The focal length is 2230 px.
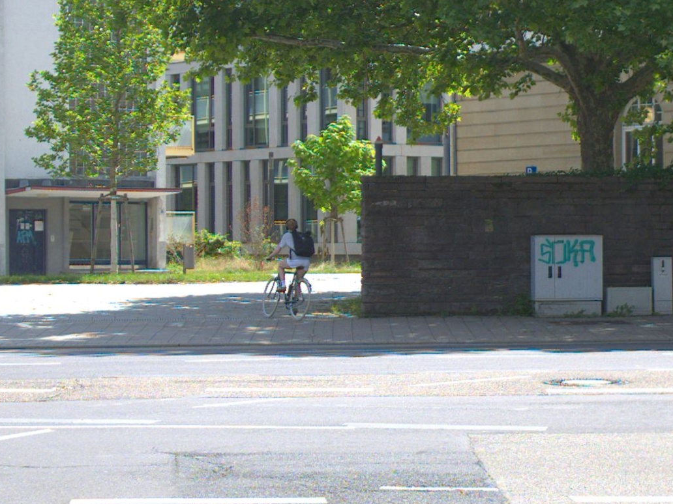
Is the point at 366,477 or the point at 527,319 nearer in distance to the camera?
the point at 366,477

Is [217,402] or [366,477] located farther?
[217,402]

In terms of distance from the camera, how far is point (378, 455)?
15.0 meters

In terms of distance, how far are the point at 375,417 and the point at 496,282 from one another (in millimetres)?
19943

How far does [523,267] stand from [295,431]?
21.1 metres

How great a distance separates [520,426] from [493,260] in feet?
66.4

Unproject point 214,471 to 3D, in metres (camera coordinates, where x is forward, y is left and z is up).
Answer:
(14.12, 0.77, -1.38)

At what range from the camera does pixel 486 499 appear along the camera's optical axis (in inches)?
489

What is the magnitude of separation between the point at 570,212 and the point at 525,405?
19.2 m

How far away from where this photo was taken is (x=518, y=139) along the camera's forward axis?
61061 mm

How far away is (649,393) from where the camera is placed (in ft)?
64.1

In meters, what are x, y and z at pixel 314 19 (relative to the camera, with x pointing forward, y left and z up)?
(40.93, 0.40, 4.23)

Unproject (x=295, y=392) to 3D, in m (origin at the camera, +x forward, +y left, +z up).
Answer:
(19.79, 0.37, -1.24)

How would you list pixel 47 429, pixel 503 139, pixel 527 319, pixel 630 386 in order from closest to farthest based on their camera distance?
pixel 47 429 → pixel 630 386 → pixel 527 319 → pixel 503 139

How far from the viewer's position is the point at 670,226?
123 ft

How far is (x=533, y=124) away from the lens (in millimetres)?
60501

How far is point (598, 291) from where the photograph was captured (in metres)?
37.0

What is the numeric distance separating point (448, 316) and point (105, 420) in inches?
795

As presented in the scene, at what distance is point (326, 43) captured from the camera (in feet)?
135

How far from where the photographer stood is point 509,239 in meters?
37.3

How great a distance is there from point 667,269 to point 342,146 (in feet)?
140

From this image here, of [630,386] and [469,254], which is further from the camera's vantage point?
[469,254]

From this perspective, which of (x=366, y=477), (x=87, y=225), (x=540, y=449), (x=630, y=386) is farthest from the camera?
(x=87, y=225)
